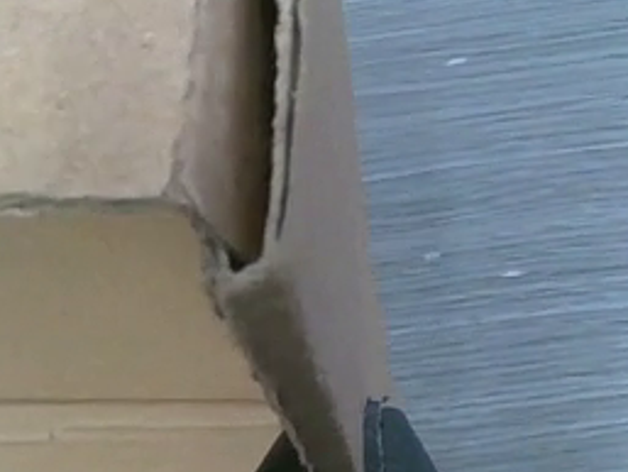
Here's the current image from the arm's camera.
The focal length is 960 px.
If I'm looking through this camera, how far away is the spot at x=394, y=101? Reply in plain English. 27.0 centimeters, roughly.
Work out how far the spot at x=409, y=243 is from the camera's viewpoint. Reply in plain English. 25.4 centimeters from the camera.
For this image, determine the depth of the spot at x=504, y=35. Reply in plain English. Approximately 27.2 centimeters.
Give the 3D distance separating the spot at x=382, y=64 and the spot at x=450, y=128. Reply in plain English. I get 2.8 centimeters.
camera to the spot at x=487, y=314 distance pls
Reply in plain English. It's 24.4 centimeters away.
Need depth of the spot at x=450, y=128 from the camera. Reply in plain English. Looks like 26.4 centimeters.
the spot at x=458, y=223 further than 10 centimeters from cam Yep
Please compute the straight-line distance between the spot at x=409, y=243 and the spot at x=458, y=223. Reply in plain English. Around 1.4 centimeters.
